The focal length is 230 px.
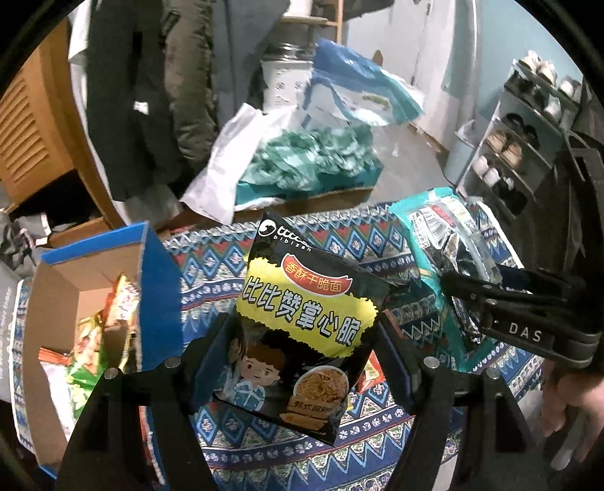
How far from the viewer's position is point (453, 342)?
144 mm

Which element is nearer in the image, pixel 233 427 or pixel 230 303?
pixel 233 427

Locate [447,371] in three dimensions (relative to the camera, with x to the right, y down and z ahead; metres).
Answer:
(0.051, 0.041, 0.062)

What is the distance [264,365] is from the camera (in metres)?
0.091

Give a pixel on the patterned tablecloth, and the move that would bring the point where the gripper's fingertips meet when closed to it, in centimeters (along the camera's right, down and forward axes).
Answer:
(211, 264), offset (-11.9, -2.1, 16.4)

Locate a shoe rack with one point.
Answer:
(520, 143)

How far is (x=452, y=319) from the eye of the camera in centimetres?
14.9

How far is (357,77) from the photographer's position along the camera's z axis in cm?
31.2

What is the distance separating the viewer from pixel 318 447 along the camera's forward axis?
18.7 centimetres

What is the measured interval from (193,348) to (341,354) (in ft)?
0.198

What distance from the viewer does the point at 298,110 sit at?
1.624 feet

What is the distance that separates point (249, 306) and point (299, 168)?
32.8 centimetres

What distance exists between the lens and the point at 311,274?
0.100 meters

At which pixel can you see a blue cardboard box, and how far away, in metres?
(150, 287), 0.189 metres

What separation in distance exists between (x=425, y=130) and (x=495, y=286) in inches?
72.34

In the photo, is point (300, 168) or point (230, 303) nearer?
point (230, 303)

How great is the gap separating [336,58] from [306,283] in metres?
0.401

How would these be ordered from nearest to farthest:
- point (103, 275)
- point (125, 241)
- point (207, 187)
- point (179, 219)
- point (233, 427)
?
point (233, 427) < point (125, 241) < point (103, 275) < point (207, 187) < point (179, 219)

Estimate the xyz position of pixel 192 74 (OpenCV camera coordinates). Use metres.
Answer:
(-0.189, -0.316, 0.280)

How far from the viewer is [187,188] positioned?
466 millimetres
